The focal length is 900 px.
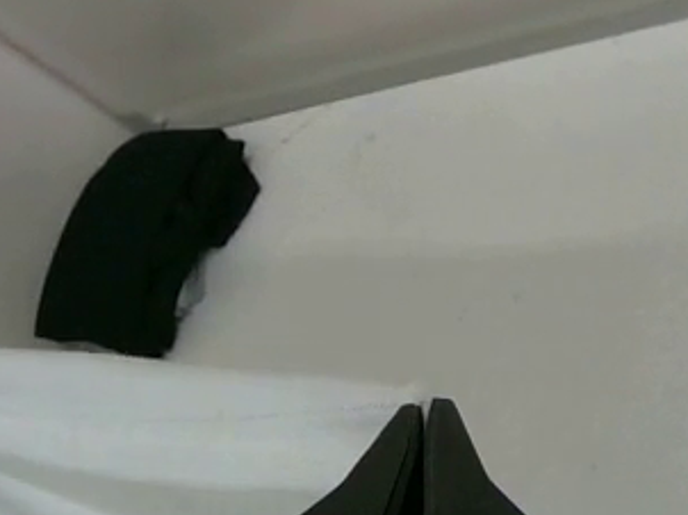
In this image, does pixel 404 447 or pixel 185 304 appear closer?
pixel 404 447

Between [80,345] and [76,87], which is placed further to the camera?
[76,87]

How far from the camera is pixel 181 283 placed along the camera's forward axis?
2.614 ft

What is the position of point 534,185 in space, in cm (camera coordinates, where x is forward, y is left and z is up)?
(61.6, -13.3, 5.0)

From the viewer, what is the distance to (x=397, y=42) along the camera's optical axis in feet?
2.442

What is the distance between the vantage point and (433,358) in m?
0.607

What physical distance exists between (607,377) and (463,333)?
112 mm

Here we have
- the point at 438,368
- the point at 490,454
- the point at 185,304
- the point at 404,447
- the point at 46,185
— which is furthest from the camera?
the point at 46,185

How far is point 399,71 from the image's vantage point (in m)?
0.754

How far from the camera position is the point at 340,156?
2.488 ft

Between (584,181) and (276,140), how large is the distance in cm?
32.3

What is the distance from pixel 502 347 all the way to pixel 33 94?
0.585 meters

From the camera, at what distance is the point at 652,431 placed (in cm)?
48.7

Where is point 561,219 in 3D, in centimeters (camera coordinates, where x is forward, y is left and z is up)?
(58.8, -14.5, 2.5)

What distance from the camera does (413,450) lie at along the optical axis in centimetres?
12.1

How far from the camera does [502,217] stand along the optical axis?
622 mm

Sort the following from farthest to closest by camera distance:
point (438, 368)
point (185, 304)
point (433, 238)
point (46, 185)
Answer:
point (46, 185) → point (185, 304) → point (433, 238) → point (438, 368)

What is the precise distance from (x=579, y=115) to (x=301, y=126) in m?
0.277

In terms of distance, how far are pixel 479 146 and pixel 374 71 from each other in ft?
0.497

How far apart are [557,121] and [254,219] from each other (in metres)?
0.288

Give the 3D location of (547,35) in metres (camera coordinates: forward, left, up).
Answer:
(0.668, -0.153, 0.166)

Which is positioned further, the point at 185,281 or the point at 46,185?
the point at 46,185

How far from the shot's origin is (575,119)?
0.618 meters
